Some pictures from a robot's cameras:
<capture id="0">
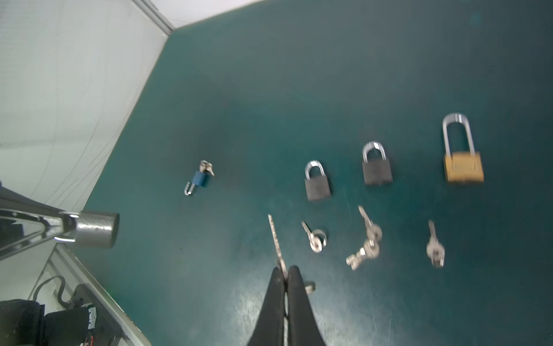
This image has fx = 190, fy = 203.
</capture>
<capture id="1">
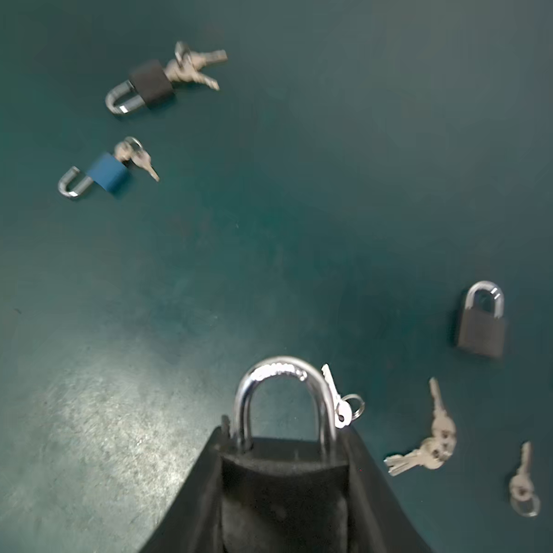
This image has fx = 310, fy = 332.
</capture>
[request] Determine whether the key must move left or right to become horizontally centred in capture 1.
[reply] left
